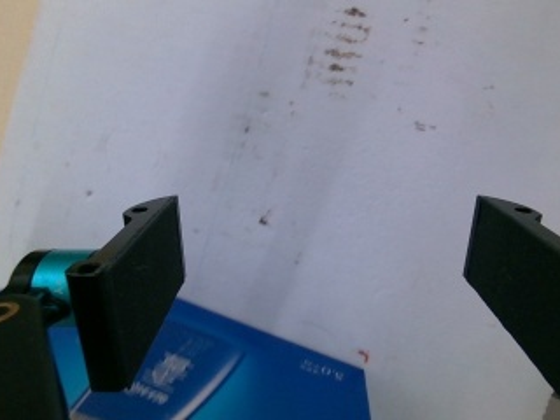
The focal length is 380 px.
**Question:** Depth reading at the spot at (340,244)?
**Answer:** roughly 305 mm

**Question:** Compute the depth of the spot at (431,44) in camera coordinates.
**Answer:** roughly 291 mm

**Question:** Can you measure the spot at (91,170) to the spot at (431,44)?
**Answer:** roughly 299 mm

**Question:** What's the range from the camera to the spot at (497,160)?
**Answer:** roughly 287 mm

